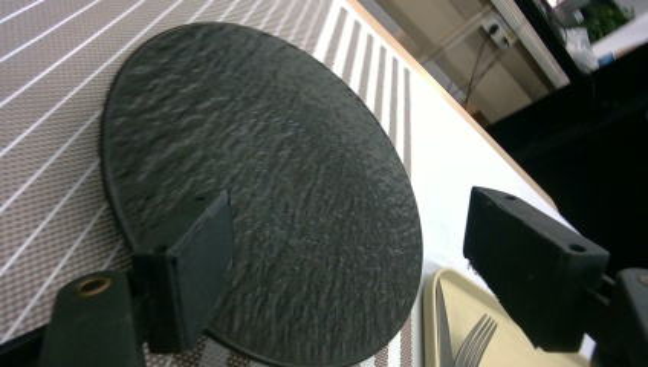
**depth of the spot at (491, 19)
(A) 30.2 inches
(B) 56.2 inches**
(B)

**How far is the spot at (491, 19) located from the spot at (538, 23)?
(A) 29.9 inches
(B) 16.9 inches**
(B)

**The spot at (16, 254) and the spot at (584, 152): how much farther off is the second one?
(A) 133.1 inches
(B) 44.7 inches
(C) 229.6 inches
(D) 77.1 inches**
(B)

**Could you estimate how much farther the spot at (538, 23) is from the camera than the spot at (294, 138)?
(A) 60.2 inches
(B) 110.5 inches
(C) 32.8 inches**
(C)

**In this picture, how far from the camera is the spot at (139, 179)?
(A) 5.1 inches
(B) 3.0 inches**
(A)

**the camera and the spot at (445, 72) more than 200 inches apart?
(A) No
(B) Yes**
(A)

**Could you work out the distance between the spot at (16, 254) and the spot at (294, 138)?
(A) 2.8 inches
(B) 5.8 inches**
(B)

